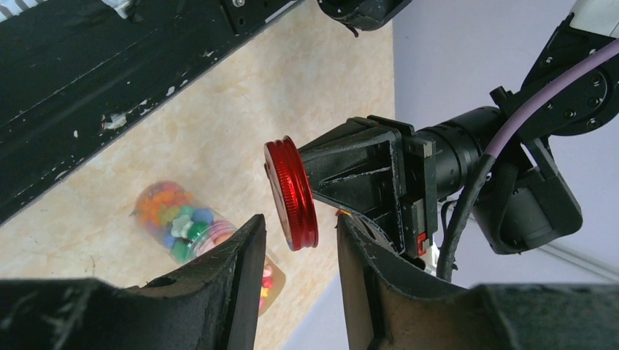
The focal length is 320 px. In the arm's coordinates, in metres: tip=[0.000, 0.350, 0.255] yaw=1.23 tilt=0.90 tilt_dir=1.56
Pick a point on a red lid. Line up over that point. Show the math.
Red lid: at (290, 189)
Where the gripper would land: (285, 211)
Offset right in the picture ≈ 0.006 m
Offset up in the picture ≈ 0.009 m
Picture right, in the arm's axes = (cos(yaw), sin(yaw)) = (cos(1.23), sin(1.23)) = (0.334, 0.942)
Picture up, in the arm's axes = (-sin(yaw), cos(yaw)) = (-0.942, 0.334)
Move = offset right × picture right + offset up × picture up = 0.006 × (0.334, 0.942) + 0.009 × (-0.942, 0.334) = (-0.006, 0.009) m
Goal = tip + move = (0.000, 0.350) + (-0.006, 0.009) = (-0.006, 0.359) m
Distance to move = √((-0.006)² + 0.009²) = 0.011 m
Lined up before moving (within 0.02 m)? 0.011 < 0.02, so yes
